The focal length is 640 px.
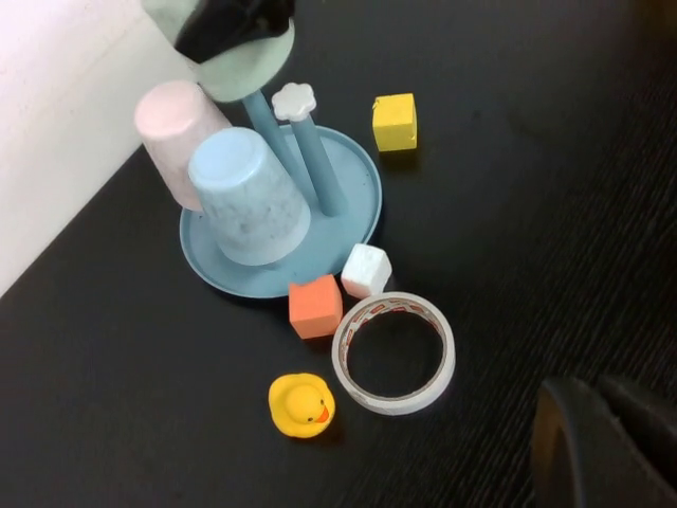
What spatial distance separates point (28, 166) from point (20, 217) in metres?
0.047

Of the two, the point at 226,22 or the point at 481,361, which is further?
the point at 481,361

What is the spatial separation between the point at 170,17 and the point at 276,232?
16.3cm

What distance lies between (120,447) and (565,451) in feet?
1.523

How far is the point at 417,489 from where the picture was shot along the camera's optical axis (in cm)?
44.2

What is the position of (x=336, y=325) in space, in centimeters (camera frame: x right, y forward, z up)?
(-0.4, 51.0, -5.2)

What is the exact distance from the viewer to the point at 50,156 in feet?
1.926

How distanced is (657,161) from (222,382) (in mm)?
404

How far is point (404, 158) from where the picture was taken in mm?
599

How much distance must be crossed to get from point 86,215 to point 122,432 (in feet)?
0.764

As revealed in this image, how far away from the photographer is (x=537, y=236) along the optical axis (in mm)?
528

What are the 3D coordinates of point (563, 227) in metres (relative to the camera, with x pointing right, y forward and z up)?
(0.181, 0.529, 0.027)

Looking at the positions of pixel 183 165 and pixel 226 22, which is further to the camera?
pixel 183 165

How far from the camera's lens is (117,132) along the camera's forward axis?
2.107 ft

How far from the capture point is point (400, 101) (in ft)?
1.962

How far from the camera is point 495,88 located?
0.624 meters

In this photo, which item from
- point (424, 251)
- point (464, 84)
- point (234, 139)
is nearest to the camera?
point (234, 139)

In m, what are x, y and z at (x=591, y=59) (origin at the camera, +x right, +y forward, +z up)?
(0.239, 0.621, 0.192)

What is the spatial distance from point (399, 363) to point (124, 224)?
30.1 centimetres

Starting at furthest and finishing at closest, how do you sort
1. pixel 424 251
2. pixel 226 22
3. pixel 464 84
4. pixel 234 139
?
pixel 464 84 > pixel 424 251 > pixel 234 139 > pixel 226 22

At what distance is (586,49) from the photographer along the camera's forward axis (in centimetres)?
62.9

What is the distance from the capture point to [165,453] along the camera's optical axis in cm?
48.8

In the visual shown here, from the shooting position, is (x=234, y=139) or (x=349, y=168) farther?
(x=349, y=168)
